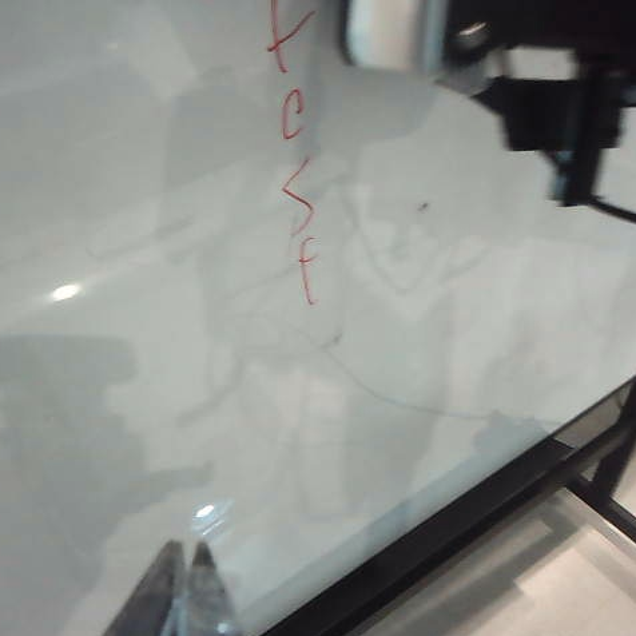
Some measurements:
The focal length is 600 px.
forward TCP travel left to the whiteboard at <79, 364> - 22.7 cm
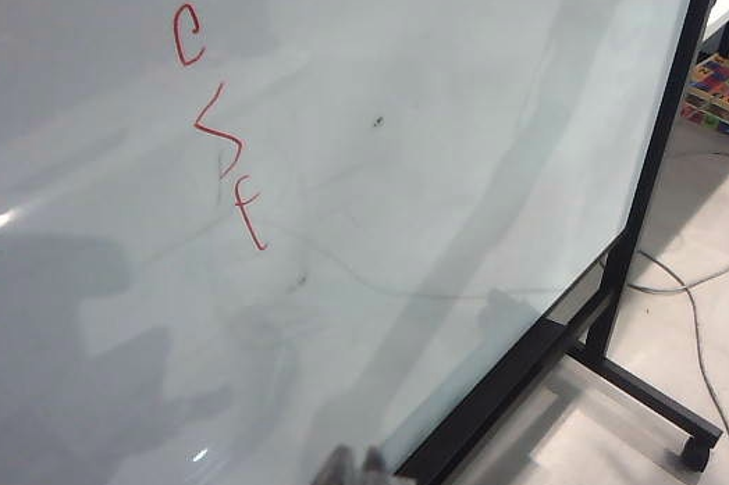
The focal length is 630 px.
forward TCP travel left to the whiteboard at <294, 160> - 27.0 cm
